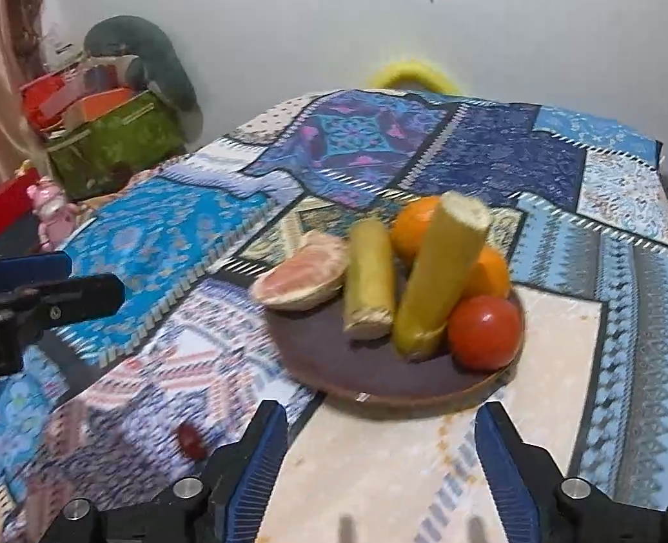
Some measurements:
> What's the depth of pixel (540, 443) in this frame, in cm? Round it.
20 centimetres
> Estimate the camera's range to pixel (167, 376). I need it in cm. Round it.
28 centimetres
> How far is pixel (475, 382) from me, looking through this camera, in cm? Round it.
22 centimetres
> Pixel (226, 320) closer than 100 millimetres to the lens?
no
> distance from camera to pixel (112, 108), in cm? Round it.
126 centimetres
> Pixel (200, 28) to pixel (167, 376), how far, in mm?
1529 millimetres
